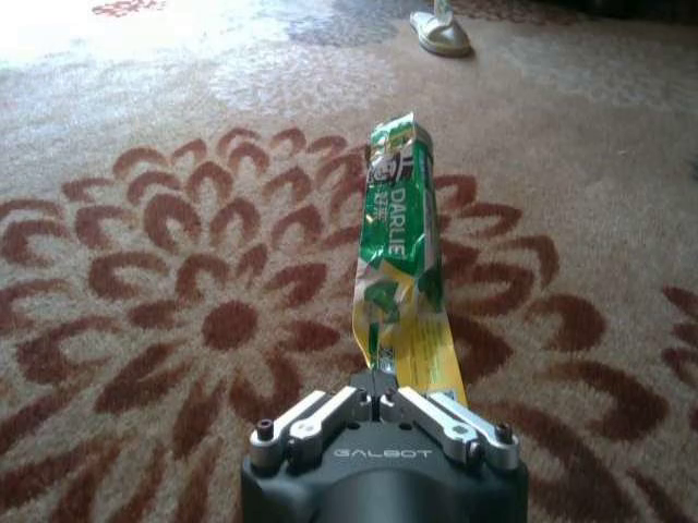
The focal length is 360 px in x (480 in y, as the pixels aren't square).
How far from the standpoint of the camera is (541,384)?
0.231m

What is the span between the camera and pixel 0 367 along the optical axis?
0.238 metres

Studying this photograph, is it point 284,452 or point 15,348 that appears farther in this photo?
point 15,348

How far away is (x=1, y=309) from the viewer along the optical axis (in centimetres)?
27.0

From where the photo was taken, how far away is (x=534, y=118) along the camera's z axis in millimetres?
524

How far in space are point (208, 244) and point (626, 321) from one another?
0.345 m

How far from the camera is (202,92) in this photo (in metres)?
0.572

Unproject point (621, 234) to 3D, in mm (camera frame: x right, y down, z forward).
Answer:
(256, -21, 337)

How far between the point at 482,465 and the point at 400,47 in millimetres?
772

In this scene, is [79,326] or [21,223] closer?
[79,326]

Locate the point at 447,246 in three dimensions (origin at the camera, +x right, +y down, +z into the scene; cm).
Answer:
(8.7, -1.2, 32.5)

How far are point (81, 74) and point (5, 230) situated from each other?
0.406 metres

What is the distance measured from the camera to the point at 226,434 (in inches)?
8.22

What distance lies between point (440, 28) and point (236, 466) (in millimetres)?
767

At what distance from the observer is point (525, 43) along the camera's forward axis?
0.813m

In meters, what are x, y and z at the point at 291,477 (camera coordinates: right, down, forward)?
(-0.020, 0.051, 0.113)

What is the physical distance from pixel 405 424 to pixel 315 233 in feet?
0.695

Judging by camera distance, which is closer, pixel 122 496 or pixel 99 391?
pixel 122 496

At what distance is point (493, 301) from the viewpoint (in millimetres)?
280

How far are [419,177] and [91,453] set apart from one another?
0.265m

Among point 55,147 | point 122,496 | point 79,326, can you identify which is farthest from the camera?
point 55,147

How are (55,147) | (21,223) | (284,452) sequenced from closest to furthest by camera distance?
(284,452)
(21,223)
(55,147)

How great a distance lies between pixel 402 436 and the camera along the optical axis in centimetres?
13.3
